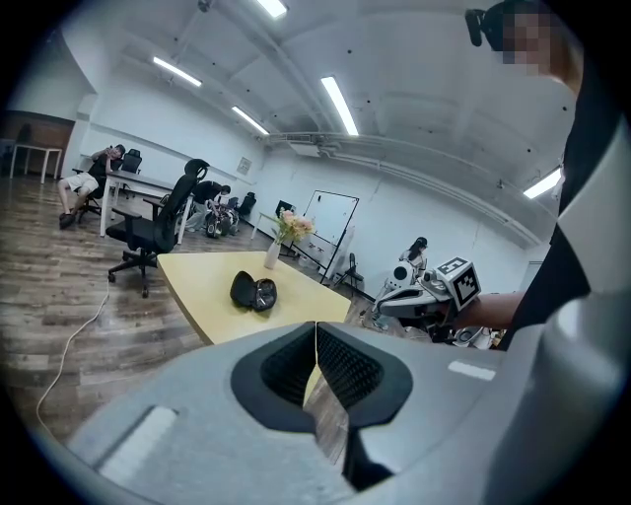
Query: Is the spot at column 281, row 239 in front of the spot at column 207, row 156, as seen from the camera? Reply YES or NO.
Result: YES.
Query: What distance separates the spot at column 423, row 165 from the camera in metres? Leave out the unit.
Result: 2.82
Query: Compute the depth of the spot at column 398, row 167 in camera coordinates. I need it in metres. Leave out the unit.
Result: 2.81
